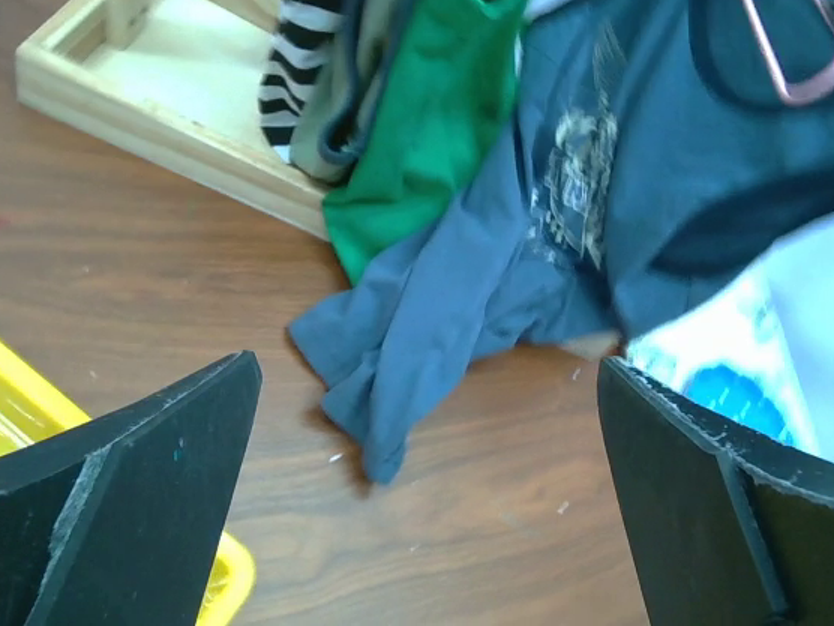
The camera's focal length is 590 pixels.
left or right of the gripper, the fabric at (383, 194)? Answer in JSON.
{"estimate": "left"}
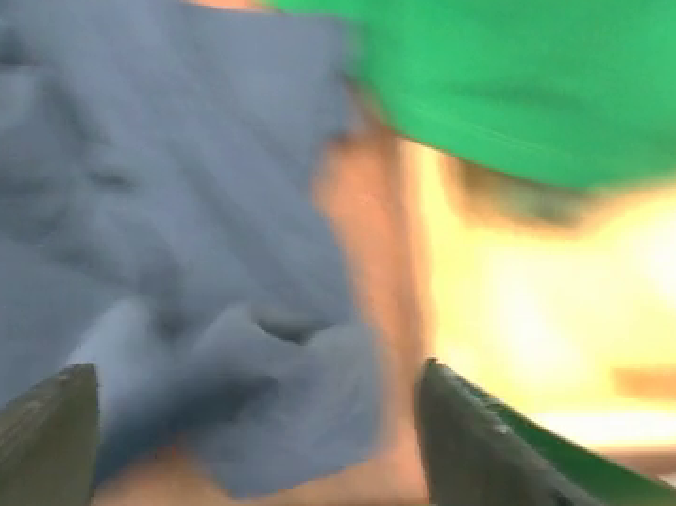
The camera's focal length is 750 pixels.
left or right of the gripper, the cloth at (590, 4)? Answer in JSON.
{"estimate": "right"}
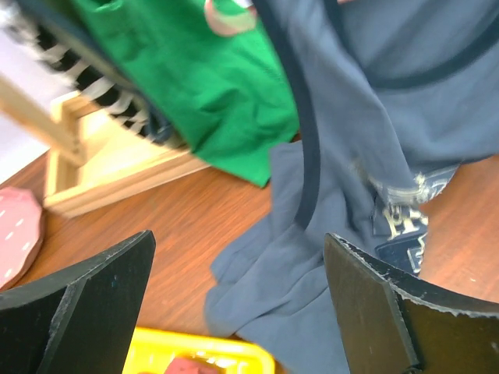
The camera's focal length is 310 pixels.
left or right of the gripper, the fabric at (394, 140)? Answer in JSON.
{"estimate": "right"}
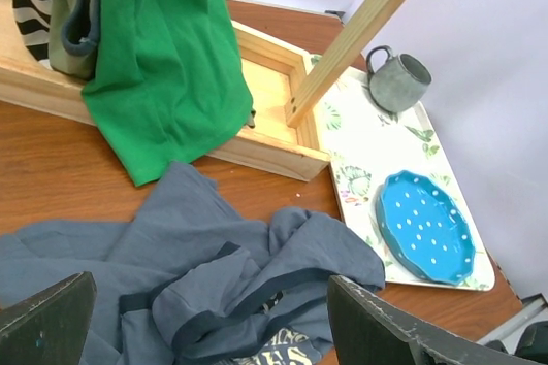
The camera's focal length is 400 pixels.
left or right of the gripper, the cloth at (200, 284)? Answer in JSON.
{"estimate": "left"}
